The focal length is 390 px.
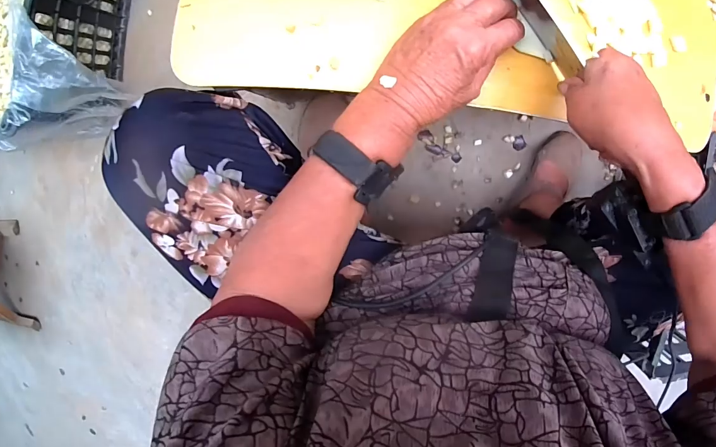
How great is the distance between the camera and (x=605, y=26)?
28.6cm

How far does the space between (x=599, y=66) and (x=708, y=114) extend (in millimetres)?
277

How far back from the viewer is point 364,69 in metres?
0.314

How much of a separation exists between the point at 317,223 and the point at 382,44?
0.534ft

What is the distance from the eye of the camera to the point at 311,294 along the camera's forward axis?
0.932 feet

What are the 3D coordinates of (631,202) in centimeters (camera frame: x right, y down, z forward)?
(19.8, -1.7, 23.3)

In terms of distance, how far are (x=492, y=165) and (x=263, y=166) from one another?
451 mm

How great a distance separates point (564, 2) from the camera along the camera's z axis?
288 millimetres

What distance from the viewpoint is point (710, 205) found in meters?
0.166

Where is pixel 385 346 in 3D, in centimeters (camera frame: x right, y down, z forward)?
(1.5, 8.0, 24.4)

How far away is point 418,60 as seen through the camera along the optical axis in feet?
0.876

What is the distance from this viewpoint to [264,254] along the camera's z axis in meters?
0.271

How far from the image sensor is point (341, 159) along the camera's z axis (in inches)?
10.82

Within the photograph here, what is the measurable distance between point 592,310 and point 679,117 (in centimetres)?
25.6

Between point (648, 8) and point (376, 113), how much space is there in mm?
316

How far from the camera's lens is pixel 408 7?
11.76 inches

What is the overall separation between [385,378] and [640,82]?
255mm

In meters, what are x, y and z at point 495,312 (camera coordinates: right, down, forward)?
(0.109, 0.072, 0.291)
